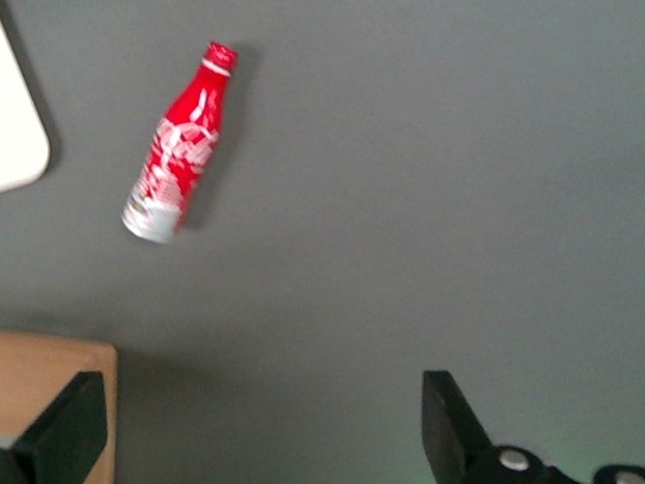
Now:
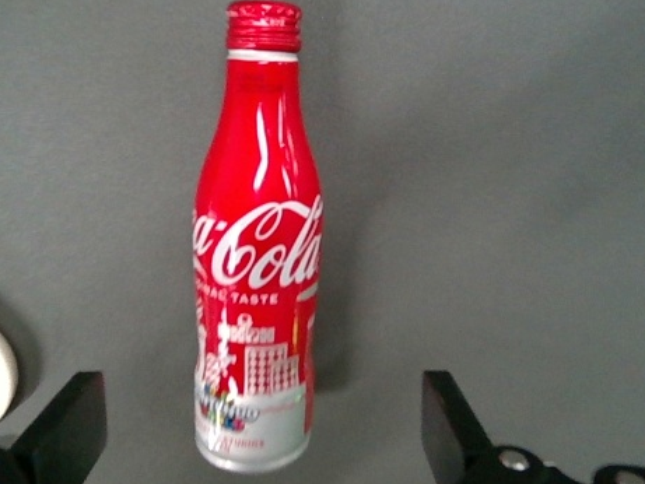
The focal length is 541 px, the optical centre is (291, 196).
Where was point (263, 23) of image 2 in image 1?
[220, 55]
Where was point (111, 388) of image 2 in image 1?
[89, 189]
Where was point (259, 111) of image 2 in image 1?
[204, 90]
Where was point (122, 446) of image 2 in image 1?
[82, 221]
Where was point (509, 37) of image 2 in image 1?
[327, 101]
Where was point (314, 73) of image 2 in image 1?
[235, 85]
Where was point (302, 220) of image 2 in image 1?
[206, 139]
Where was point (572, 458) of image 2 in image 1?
[293, 309]
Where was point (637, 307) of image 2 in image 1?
[345, 245]
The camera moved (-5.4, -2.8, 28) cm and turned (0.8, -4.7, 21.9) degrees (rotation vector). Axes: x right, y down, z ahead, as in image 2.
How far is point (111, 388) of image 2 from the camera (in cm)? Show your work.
In image 1: (89, 189)
Lens distortion: small
Corrected for the turn = (89, 189) rotated by (-0.8, 4.7, -21.9) degrees = (150, 262)
Disparity in y = 262 - 388 = -126 px
Pixels from centre = 262 - 196 = 66 px
Depth = (focal length × move down - pixels from centre × move ahead) / disparity = (541 × (-2.8) - 66 × 28) / (-126) = (-1514.8 - 1848) / (-126) = -3362.8 / (-126) = 26.7 cm
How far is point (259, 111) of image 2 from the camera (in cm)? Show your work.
In image 1: (204, 90)
Lens distortion: small
Corrected for the turn = (204, 90) rotated by (-0.8, 4.7, -21.9) degrees = (217, 130)
Disparity in x = 217 - 259 = -42 px
Pixels from centre = 217 - 291 = -74 px
Depth = (focal length × move right - pixels from centre × move ahead) / disparity = (541 × (-5.4) - (-74) × 28) / (-42) = (-2921.4 - (-2072)) / (-42) = -849.4 / (-42) = 20.2 cm
